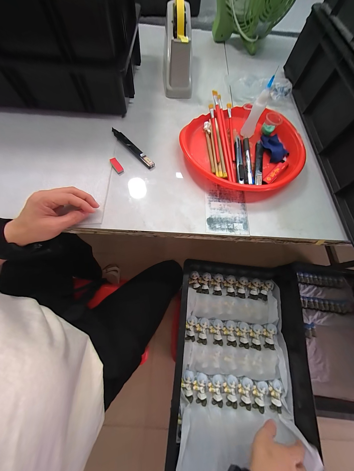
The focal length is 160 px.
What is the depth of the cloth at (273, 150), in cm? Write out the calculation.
Edge pixels: (263, 134), (277, 163)
Physical size across the line of sight ≈ 7.2 cm
Size in the image = sqrt((277 - 263)^2 + (163 - 134)^2) = 32 px
Distance from the camera = focal length * physical size / size in the image = 160 * 7.2 / 32 = 36.0 cm
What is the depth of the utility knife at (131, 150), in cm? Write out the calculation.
Edge pixels: (112, 129), (153, 167)
Physical size across the line of sight ≈ 12.2 cm
Size in the image = sqrt((153 - 112)^2 + (167 - 129)^2) = 56 px
Distance from the camera = focal length * physical size / size in the image = 160 * 12.2 / 56 = 34.9 cm
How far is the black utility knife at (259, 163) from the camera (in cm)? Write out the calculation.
Edge pixels: (259, 140), (258, 185)
Physical size across the line of sight ≈ 9.6 cm
Size in the image = sqrt((259 - 258)^2 + (185 - 140)^2) = 45 px
Distance from the camera = focal length * physical size / size in the image = 160 * 9.6 / 45 = 34.1 cm
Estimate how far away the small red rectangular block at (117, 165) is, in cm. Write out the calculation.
Edge pixels: (110, 158), (122, 173)
Physical size across the line of sight ≈ 3.8 cm
Size in the image = sqrt((122 - 110)^2 + (173 - 158)^2) = 19 px
Distance from the camera = focal length * physical size / size in the image = 160 * 3.8 / 19 = 32.0 cm
